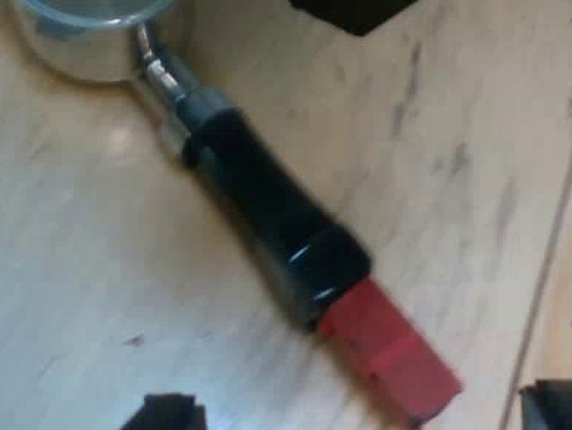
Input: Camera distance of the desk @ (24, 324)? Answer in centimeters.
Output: 27.8 cm.
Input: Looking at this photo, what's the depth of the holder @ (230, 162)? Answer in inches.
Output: 11.3 in.
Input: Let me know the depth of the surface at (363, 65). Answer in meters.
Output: 0.339 m.
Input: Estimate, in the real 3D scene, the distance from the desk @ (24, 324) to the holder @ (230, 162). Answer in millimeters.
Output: 80 mm.
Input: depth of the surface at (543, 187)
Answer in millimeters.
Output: 332 mm.
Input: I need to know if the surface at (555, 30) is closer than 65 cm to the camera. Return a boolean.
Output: True
